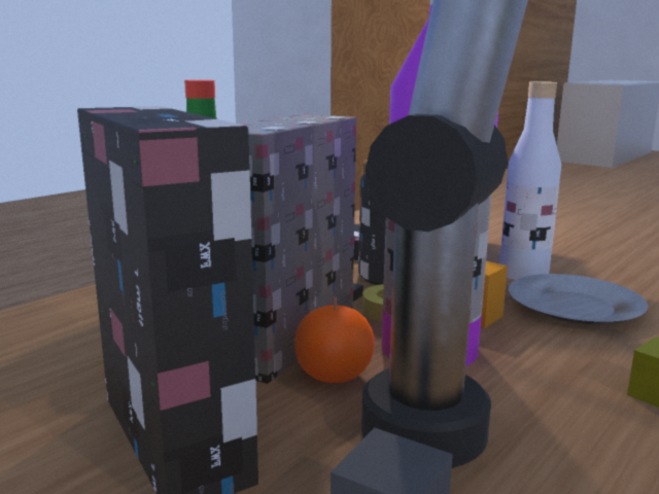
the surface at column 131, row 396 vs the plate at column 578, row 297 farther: The plate at column 578, row 297.
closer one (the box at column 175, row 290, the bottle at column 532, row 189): The box.
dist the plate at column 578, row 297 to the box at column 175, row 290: 51 cm.
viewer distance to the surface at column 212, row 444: 37 cm.
